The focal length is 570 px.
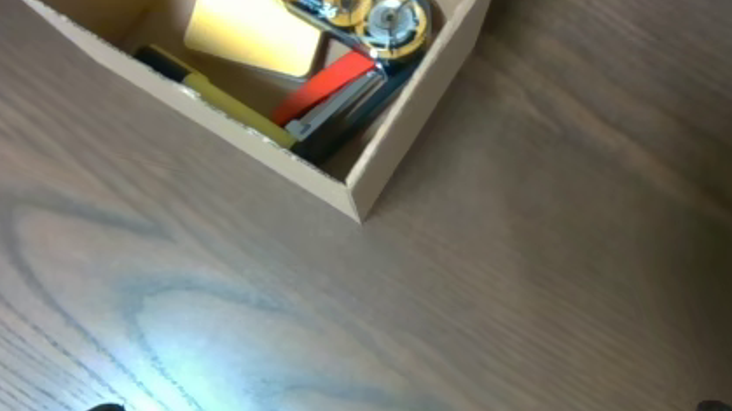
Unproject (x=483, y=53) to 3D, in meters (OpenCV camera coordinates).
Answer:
(0.074, -0.095, 0.358)

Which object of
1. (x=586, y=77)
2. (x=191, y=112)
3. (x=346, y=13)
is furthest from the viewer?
(x=586, y=77)

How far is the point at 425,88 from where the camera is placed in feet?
0.89

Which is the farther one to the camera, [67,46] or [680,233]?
[67,46]

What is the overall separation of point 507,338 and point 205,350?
0.18 m

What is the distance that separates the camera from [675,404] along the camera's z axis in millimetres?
315

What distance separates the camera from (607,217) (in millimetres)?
336

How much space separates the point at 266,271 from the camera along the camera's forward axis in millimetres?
338

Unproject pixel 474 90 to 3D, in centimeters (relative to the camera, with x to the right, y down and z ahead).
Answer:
(6.8, -7.1, 35.4)

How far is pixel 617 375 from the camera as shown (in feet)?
1.05

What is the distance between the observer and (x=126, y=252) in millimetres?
343

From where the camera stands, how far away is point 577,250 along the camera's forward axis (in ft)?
1.09

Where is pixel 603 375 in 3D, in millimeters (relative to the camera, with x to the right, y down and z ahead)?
(140, 100, 319)

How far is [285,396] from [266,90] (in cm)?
18.2

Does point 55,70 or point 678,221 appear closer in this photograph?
point 678,221

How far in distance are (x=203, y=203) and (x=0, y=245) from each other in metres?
0.12

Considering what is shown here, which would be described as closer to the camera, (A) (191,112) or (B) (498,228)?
(A) (191,112)

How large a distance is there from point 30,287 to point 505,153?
0.29 metres

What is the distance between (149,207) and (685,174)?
0.33 metres

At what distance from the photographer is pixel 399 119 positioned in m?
0.25

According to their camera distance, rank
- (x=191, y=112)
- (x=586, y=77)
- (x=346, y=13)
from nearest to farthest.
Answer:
(x=191, y=112) → (x=346, y=13) → (x=586, y=77)

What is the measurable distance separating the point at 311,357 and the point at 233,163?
4.93 inches

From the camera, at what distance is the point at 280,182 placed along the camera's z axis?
1.139ft
